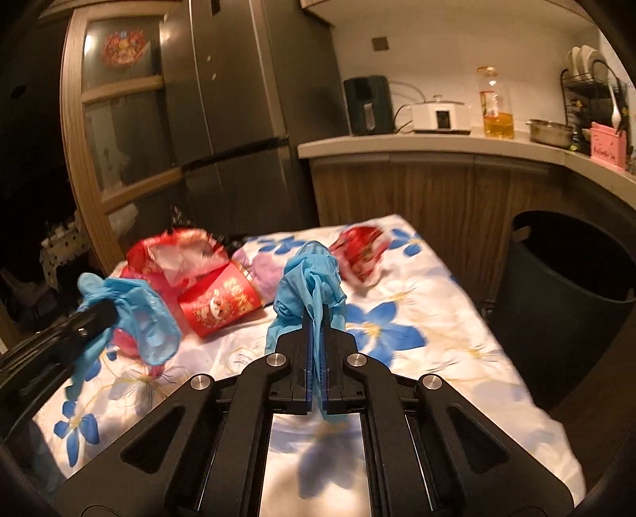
Question: How much farther than the spot at 419,340 is the spot at 340,68 from the camera?
[a] 89 cm
[b] 151 cm
[c] 31 cm
[d] 52 cm
Answer: [a]

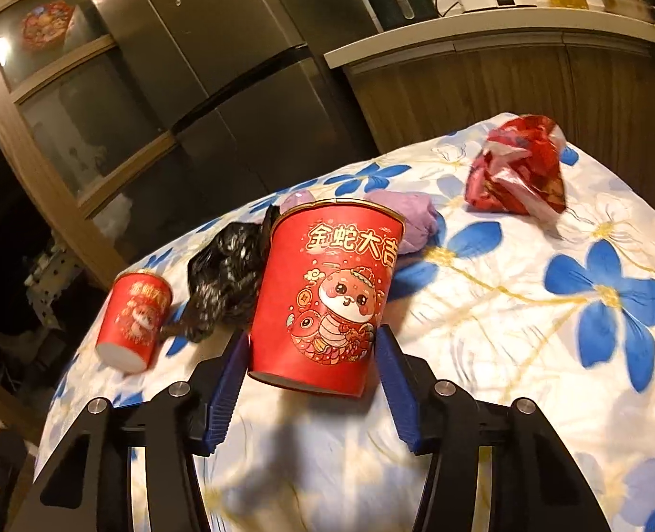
Question: How much farther than the spot at 229,250 is the spot at 170,173 from the camera?
[a] 192 cm
[b] 92 cm
Answer: [b]

